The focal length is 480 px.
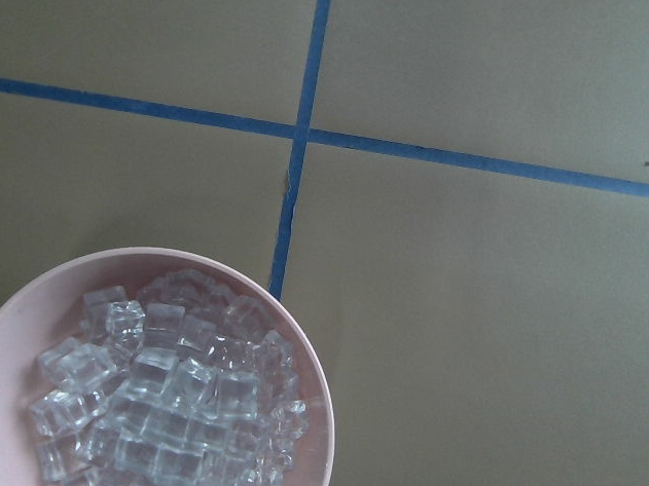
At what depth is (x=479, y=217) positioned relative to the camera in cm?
35.5

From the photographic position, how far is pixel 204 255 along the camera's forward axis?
34.9cm

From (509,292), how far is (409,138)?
0.137 meters

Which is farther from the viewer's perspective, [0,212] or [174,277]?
[0,212]

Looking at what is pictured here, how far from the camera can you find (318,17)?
13.98 inches

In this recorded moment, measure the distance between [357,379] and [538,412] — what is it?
13.7cm

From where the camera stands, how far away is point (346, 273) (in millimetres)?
351

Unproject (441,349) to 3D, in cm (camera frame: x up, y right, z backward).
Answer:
(-7.9, 8.7, -35.2)

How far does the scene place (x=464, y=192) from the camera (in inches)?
13.97

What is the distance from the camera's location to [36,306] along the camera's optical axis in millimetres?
267

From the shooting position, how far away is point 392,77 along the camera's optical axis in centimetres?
35.5

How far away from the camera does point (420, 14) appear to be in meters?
0.357

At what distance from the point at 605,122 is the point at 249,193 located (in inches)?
10.78

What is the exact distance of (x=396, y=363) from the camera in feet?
1.151

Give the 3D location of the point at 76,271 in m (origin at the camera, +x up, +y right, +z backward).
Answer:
(-0.016, -0.134, -0.258)

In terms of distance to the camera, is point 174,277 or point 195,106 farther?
point 195,106

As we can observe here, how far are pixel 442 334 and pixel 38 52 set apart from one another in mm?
364

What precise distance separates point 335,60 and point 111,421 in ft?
0.946

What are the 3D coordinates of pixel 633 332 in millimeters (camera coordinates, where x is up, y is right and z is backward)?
(-67, 232, -356)

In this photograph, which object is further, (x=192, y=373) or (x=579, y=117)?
(x=579, y=117)

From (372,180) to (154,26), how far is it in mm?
198
